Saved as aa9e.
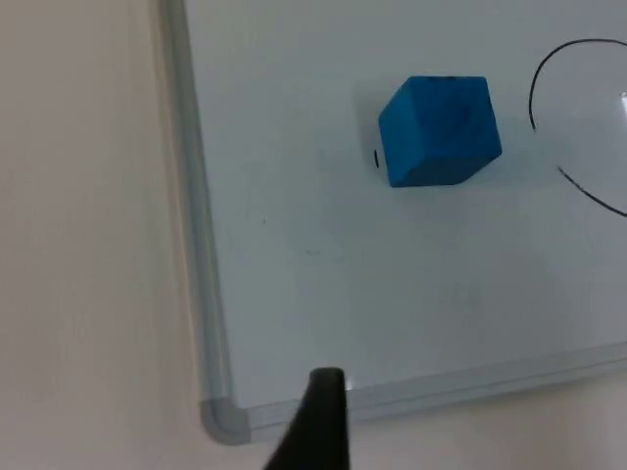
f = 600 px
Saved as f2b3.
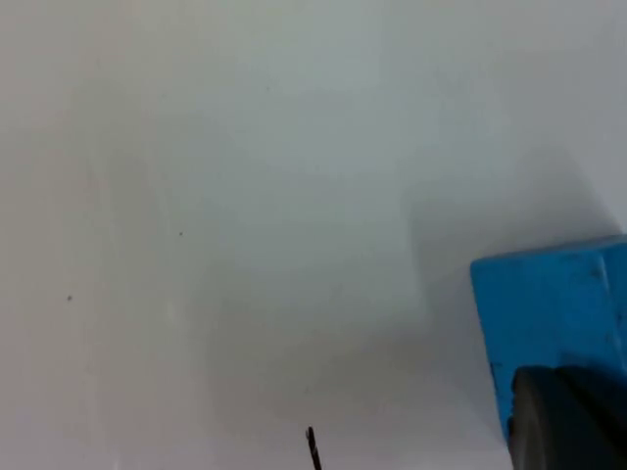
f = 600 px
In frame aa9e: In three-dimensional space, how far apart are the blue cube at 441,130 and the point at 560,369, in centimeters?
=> 16.0 centimeters
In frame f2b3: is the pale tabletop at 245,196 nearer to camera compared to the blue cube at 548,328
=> no
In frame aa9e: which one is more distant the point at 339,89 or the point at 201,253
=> the point at 339,89
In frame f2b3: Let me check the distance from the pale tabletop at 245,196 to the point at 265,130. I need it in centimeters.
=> 1.8 centimeters
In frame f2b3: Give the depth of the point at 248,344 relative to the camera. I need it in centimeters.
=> 14.3 centimeters
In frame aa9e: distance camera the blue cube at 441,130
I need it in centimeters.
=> 33.0 centimeters
